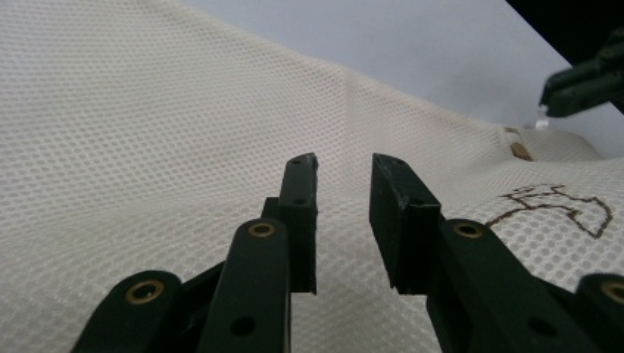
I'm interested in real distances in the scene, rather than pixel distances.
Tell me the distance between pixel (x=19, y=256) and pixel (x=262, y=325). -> Roughly 0.138 metres.
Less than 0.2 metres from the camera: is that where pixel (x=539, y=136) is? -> No.
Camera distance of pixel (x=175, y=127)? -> Roughly 0.200 metres.
